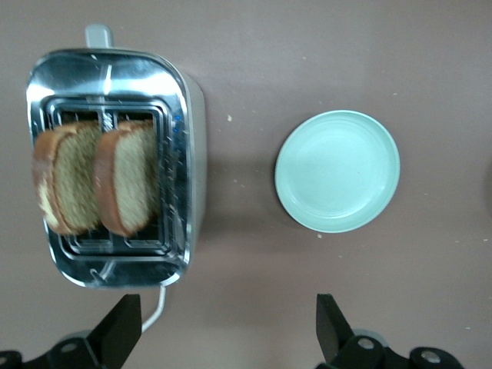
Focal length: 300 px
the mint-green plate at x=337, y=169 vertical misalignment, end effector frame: up 64 mm
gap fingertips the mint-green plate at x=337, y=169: 371 mm
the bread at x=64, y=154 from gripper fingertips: 201 mm
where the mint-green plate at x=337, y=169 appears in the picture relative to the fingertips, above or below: above
